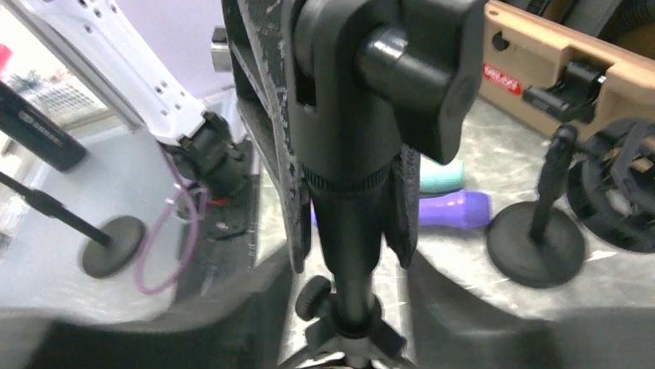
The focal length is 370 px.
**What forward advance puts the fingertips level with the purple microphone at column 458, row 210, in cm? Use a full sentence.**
Only counting the approach direction, the purple microphone at column 458, row 210 is forward of the fingertip plane by 19.4 centimetres.

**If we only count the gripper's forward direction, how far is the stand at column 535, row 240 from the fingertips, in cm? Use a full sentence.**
Along the tool axis, the stand at column 535, row 240 sits beyond the tool tip by 15.6 centimetres.

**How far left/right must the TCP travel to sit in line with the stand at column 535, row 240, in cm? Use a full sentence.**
To line the gripper up with the stand at column 535, row 240, it needs to move 20.1 centimetres right.

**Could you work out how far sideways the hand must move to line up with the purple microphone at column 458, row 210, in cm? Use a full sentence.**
Lining my fingers up with the purple microphone at column 458, row 210 takes a sideways move of 11.8 centimetres right.

